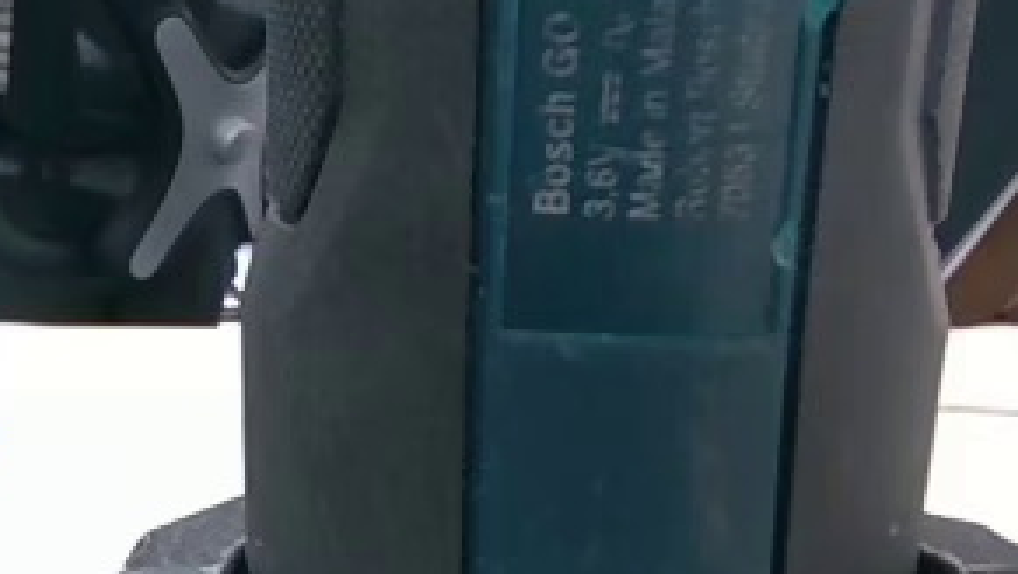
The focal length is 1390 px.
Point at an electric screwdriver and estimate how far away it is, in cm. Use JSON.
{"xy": [596, 302], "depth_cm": 6.1}
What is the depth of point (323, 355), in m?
0.07
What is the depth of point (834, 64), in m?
0.06
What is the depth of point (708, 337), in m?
0.06
